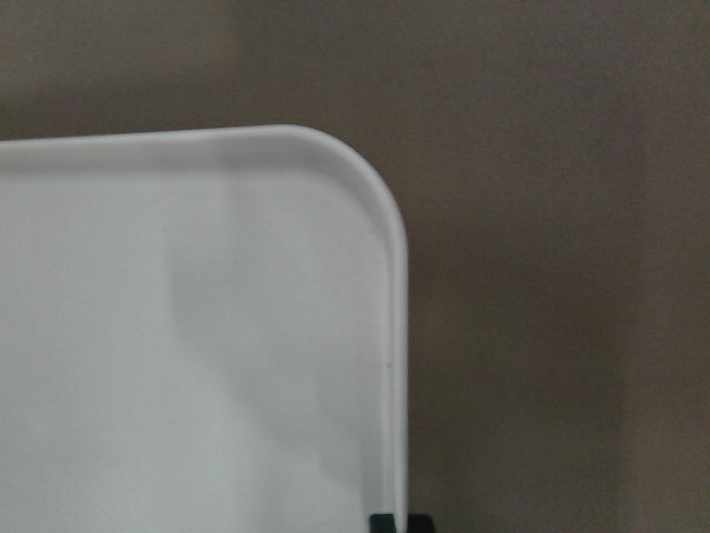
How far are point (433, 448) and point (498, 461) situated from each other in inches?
0.96

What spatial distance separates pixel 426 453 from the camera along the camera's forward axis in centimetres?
19.7

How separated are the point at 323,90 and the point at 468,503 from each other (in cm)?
16.4

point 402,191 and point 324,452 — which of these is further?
point 324,452

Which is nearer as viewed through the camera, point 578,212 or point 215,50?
point 578,212

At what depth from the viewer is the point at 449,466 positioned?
0.20m

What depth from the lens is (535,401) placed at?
18.3 cm

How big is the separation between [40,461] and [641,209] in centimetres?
27.0

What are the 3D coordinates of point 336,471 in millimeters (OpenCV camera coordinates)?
(-8, 86, 215)

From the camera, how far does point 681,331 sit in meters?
0.17

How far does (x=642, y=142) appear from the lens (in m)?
0.16

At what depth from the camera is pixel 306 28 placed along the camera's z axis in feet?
0.60

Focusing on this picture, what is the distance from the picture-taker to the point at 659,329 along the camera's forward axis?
16.7cm

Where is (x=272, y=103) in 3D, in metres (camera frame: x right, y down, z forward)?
(-0.032, -0.061, 0.193)

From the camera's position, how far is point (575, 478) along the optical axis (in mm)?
184

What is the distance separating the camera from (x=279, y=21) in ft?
0.61

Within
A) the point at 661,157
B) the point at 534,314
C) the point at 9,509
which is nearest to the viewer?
the point at 661,157

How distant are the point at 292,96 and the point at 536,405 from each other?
0.470ft

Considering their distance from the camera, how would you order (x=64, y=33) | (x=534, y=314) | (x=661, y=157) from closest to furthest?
(x=661, y=157), (x=534, y=314), (x=64, y=33)

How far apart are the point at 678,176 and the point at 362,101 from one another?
0.344ft

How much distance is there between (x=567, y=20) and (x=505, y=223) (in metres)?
0.07

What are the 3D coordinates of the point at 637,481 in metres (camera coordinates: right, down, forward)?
(0.098, 0.075, 0.178)

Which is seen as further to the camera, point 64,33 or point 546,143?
point 64,33
